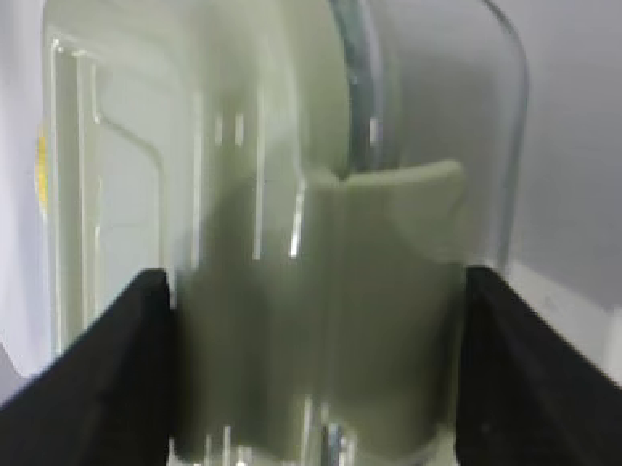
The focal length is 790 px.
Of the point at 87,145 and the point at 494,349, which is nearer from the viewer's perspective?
the point at 494,349

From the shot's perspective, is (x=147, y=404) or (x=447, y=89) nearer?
(x=147, y=404)

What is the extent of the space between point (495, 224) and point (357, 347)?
1.90 inches

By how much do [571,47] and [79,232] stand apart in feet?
0.285

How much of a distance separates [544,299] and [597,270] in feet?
0.040

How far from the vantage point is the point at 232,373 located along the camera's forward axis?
0.101 m

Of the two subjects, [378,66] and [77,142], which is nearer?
[378,66]

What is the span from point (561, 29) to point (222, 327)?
0.067 m

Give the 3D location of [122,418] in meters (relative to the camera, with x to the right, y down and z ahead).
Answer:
(-0.021, 0.020, 0.089)

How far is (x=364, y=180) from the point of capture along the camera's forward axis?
3.49 inches

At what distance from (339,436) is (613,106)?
0.060 metres

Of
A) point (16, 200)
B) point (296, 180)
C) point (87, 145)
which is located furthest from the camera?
point (16, 200)

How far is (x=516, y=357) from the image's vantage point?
0.300 feet

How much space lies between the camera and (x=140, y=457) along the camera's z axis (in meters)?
0.097

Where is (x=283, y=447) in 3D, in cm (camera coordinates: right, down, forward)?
(-0.3, 2.6, 10.0)

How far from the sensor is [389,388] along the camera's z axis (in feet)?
0.328

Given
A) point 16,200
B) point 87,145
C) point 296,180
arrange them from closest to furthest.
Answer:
point 296,180 → point 87,145 → point 16,200

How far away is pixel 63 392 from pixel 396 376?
0.039 m

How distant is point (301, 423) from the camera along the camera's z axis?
3.86 inches

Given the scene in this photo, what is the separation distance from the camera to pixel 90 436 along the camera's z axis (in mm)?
78

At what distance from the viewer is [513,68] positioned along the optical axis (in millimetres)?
126

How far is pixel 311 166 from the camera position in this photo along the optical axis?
0.287 ft

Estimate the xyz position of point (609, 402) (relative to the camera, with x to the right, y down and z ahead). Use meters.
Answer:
(0.031, 0.017, 0.083)
